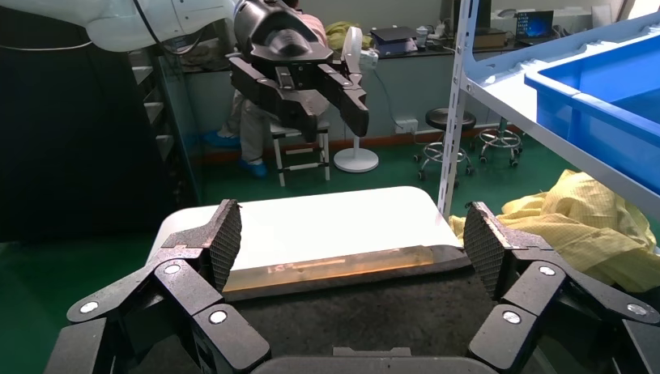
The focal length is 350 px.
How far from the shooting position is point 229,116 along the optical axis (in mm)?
2534

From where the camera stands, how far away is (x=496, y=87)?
56.8 cm

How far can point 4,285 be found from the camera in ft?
5.911

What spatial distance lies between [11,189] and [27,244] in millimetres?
454

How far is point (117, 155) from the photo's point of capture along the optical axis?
174.6 centimetres

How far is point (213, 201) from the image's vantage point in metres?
2.270

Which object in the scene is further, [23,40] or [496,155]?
[496,155]

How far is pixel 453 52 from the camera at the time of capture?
8.218 feet

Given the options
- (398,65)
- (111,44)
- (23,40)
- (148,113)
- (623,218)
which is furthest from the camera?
(398,65)

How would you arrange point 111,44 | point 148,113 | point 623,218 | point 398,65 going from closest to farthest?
point 111,44 < point 623,218 < point 148,113 < point 398,65

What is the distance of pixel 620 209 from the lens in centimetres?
63.9

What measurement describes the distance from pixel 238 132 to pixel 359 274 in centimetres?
218.7

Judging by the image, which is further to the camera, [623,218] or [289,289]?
[623,218]

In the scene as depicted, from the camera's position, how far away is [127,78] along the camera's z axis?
1.562 meters

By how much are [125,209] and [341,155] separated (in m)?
1.435

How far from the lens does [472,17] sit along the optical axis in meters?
0.579

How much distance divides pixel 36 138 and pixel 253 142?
116.4 cm

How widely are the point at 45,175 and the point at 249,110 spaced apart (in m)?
1.150

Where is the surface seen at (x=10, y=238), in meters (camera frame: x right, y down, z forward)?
(-1.751, 0.283, 1.937)

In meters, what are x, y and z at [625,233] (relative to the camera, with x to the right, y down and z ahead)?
(0.532, 0.084, 0.622)

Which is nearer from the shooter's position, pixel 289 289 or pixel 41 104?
pixel 289 289

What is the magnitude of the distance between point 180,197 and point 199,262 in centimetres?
205.6

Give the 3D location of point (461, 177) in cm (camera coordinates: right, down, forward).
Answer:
(91.8, -6.5, 246.0)
